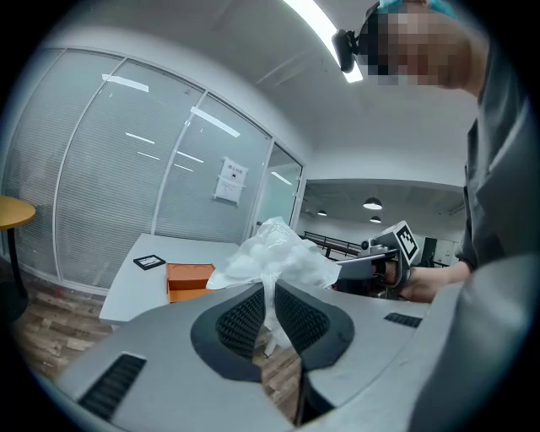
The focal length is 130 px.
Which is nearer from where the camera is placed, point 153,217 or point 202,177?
point 153,217

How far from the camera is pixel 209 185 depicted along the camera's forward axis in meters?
1.296

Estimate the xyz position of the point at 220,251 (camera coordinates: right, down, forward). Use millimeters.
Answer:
(-448, 328, 1127)

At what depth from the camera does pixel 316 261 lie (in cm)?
12.4

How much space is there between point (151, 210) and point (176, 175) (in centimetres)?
40.8

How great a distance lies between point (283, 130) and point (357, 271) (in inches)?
91.27

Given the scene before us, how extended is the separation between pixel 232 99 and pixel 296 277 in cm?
196.2

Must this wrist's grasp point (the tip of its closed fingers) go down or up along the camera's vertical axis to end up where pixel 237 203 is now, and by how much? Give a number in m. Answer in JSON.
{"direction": "up", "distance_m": 0.206}

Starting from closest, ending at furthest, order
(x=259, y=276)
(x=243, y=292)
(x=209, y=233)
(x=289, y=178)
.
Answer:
(x=243, y=292) → (x=259, y=276) → (x=209, y=233) → (x=289, y=178)

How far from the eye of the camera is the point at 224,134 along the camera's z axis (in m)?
1.295

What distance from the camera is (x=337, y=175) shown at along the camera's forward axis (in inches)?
81.63

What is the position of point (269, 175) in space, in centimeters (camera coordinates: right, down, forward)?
(1.4, -63.3, 191.7)

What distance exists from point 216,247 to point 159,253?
568 mm

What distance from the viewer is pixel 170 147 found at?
3.163ft

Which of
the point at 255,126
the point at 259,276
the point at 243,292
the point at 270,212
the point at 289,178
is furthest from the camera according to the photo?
the point at 289,178

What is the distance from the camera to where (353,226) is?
524.0cm

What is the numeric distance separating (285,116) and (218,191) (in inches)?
69.51

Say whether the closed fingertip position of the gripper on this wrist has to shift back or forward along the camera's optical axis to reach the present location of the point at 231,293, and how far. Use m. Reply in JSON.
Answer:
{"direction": "back", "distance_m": 0.032}

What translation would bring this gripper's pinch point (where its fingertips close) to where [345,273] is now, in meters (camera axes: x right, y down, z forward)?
(0.109, 0.035, 0.058)

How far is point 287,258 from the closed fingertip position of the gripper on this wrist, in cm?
1.8

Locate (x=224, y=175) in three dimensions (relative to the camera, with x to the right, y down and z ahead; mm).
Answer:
(-510, -459, 1381)

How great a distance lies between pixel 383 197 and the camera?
147.53 inches

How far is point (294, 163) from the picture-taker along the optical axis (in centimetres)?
230.0

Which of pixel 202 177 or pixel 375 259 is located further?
pixel 202 177

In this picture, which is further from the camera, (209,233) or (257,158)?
(257,158)

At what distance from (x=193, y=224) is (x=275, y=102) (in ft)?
7.276

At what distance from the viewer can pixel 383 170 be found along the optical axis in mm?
1496
